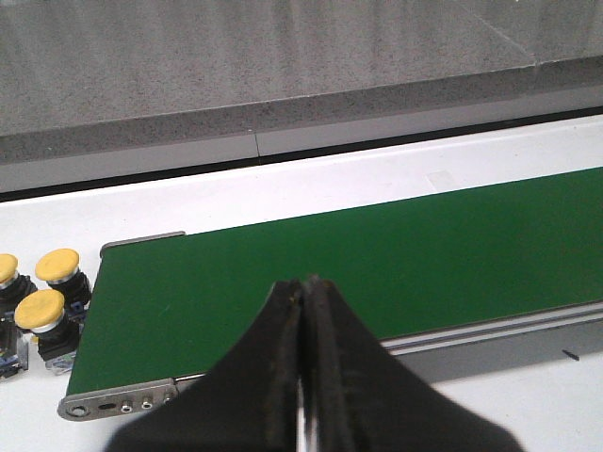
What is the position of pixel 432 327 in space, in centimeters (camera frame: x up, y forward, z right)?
(-9.0, 34.0, 9.6)

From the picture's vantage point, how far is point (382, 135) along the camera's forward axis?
0.652 m

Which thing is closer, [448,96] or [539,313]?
[539,313]

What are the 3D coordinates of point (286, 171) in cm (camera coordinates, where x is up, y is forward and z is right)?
(4.5, 62.7, -2.1)

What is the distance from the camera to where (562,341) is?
0.399 metres

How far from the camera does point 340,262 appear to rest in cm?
39.8

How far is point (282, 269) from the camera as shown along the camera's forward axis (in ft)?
1.303

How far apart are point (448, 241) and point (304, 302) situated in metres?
0.322

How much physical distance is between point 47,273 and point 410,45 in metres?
0.554

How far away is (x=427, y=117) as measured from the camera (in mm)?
642

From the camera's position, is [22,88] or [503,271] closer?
[503,271]

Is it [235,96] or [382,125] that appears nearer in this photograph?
[235,96]

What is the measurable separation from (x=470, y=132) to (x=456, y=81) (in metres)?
0.096

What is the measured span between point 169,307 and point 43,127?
0.336m

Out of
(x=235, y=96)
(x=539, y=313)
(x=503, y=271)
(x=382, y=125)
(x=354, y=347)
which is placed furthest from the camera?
(x=382, y=125)

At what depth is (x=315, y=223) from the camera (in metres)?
0.439

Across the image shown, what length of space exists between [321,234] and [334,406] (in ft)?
1.173

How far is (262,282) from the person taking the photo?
38.7cm

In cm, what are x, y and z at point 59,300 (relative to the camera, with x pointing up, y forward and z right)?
(-7.9, 38.2, -19.9)

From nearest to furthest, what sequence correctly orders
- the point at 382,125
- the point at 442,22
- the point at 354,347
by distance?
the point at 354,347
the point at 382,125
the point at 442,22

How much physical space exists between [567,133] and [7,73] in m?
0.830

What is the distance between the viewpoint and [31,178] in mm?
618

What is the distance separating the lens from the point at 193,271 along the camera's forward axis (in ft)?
1.323
